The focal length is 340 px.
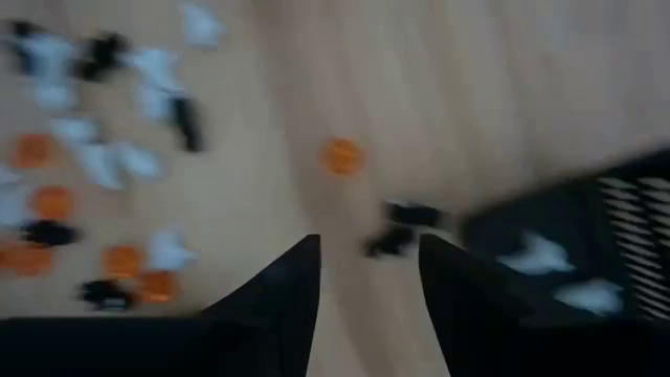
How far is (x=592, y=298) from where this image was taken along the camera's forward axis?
0.212 meters

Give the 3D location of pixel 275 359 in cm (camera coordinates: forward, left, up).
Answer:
(6.0, 1.1, -3.0)

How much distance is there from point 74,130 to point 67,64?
4.2cm

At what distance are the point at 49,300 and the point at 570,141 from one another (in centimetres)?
36.1

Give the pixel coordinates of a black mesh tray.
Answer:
(628, 209)

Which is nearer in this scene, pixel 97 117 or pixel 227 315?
pixel 227 315

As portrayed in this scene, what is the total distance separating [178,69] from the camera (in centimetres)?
21.5

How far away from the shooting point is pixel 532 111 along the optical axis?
208mm

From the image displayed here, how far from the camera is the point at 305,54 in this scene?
0.691 feet

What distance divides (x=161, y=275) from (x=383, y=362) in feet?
0.527

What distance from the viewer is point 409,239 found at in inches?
8.44

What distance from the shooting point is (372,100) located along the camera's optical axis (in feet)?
0.695

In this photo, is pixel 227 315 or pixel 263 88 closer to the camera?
pixel 227 315

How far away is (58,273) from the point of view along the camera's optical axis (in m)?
0.233

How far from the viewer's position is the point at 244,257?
22.6 centimetres

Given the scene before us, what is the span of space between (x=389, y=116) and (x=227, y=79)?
10.5cm

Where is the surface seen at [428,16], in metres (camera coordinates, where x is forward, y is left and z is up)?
(0.205, -0.055, 0.105)

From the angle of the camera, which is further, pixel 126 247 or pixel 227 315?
pixel 126 247
